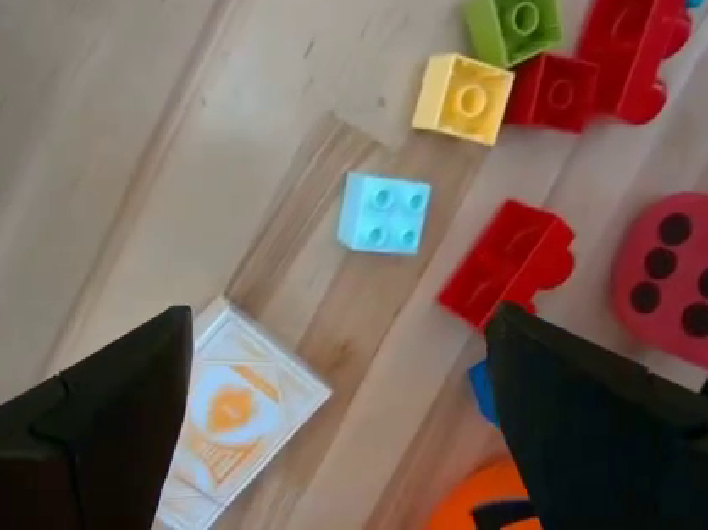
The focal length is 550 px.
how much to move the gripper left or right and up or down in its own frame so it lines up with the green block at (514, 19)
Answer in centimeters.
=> right by 8.4, up by 6.0
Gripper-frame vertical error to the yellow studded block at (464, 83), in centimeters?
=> up by 3.4
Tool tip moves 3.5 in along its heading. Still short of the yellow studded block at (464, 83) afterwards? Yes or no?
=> yes
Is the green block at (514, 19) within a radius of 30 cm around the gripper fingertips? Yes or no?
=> yes
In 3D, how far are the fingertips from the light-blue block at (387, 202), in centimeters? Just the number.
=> 12.8
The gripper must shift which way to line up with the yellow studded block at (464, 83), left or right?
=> right
